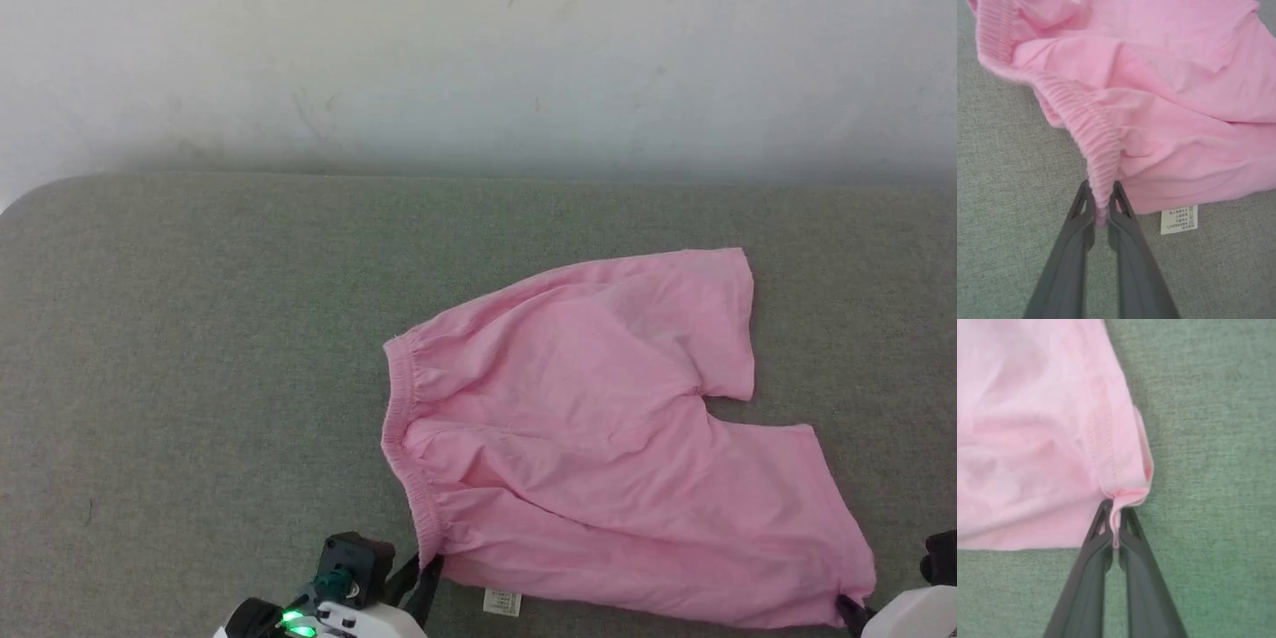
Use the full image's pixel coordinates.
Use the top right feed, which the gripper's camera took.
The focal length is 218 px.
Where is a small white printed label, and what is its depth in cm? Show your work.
Location: (1179, 219)
Edge pixels: (1177, 208), (1180, 232)
Size in pixels = √((1180 − 1177)² + (232 − 208)²) = 24 px
Physical size ≈ 1.5 cm
Depth = focal length × physical size / size in pixels = 218 × 1.5 / 24 = 13.6 cm
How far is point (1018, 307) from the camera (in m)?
0.110
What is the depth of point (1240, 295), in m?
0.137
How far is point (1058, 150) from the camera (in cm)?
14.1
